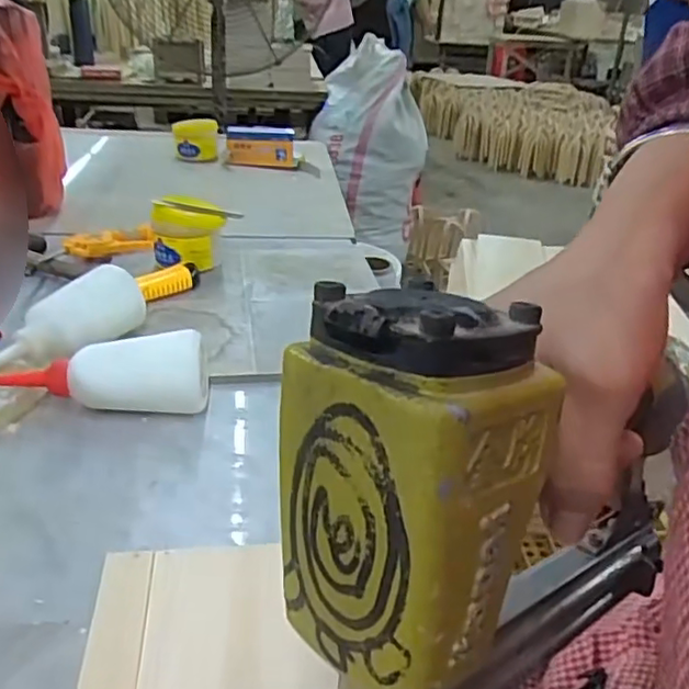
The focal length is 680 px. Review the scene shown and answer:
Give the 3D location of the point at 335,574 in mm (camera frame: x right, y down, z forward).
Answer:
(-2, 59, 175)

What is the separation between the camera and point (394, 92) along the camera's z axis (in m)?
2.005

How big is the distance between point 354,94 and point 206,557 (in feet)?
6.299

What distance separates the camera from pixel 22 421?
1.709 ft

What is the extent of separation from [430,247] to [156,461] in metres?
2.116

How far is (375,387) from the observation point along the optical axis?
0.512 feet

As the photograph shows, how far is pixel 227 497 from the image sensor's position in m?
0.462

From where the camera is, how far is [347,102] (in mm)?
2044

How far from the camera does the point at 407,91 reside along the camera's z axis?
2.022 m

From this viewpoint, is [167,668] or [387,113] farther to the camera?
[387,113]

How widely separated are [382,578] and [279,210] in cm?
109.8

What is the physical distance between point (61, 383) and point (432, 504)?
1.454ft

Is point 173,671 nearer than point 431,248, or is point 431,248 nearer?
point 173,671

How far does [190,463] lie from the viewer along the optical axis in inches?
19.32

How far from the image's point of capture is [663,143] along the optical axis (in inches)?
10.68

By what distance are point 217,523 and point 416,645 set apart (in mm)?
292

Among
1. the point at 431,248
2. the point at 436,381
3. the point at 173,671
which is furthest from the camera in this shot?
the point at 431,248

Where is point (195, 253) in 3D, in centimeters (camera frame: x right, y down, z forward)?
(-16.5, -10.0, 75.3)

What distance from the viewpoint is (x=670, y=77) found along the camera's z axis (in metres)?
0.282

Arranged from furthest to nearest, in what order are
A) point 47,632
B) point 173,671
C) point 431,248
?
point 431,248, point 47,632, point 173,671

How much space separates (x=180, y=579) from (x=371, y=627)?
162mm

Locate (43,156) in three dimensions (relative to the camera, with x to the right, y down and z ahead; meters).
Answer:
(-0.391, -0.244, 0.883)

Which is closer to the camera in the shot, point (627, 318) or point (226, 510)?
point (627, 318)
